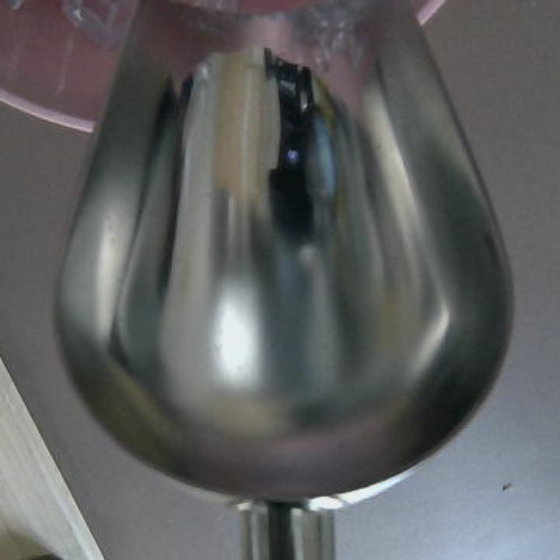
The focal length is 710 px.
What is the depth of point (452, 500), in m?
0.47
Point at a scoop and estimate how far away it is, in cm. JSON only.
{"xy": [283, 310], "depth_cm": 12.2}
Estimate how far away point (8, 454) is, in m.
0.39
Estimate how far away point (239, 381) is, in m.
0.12
